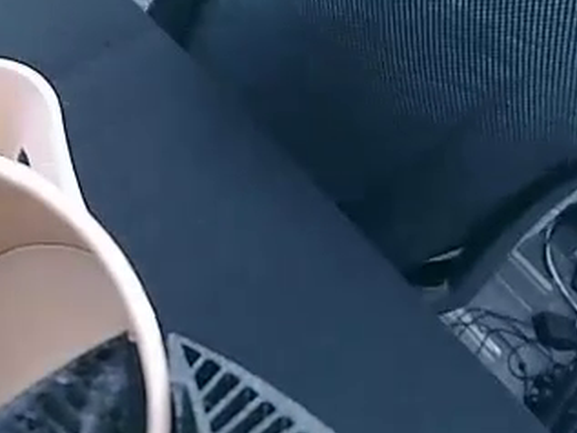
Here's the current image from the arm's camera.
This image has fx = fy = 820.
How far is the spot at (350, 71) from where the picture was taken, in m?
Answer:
0.633 m
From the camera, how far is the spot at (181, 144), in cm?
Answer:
45.3 cm
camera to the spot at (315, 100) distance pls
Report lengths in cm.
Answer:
66.3 cm
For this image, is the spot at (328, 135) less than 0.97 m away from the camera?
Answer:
Yes
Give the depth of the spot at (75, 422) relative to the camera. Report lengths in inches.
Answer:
4.2 in
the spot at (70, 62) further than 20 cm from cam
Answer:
Yes
